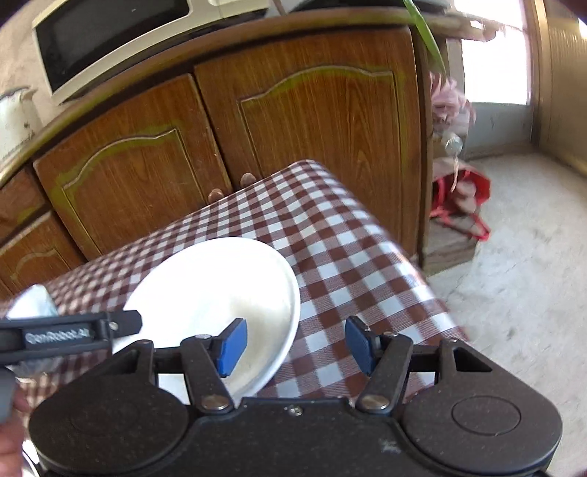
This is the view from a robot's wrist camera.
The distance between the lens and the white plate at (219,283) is 0.209 m.
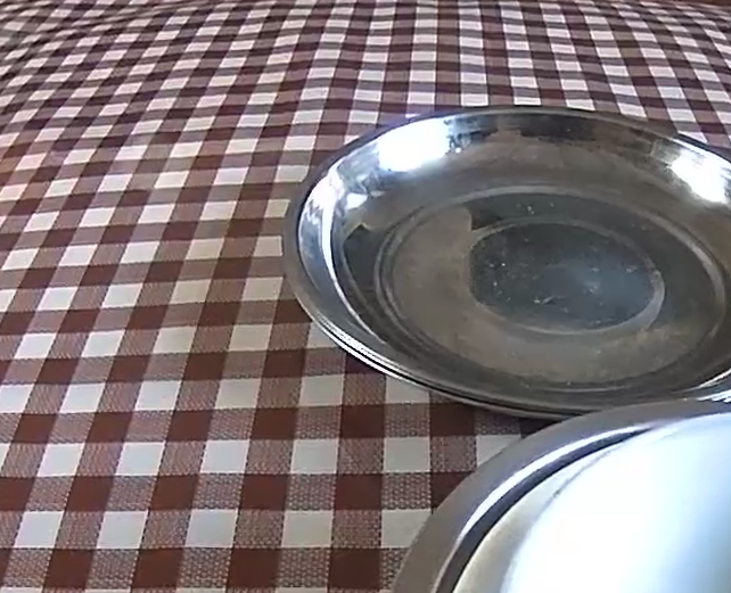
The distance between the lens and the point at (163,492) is 0.263 m.
